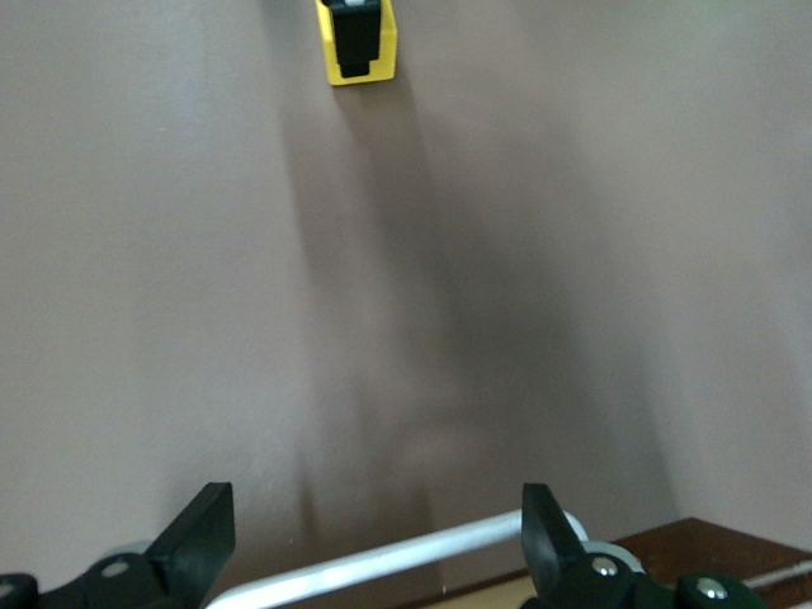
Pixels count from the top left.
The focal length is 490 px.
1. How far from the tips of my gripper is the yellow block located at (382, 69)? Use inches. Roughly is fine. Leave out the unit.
12
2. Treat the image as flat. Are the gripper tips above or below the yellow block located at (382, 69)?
below
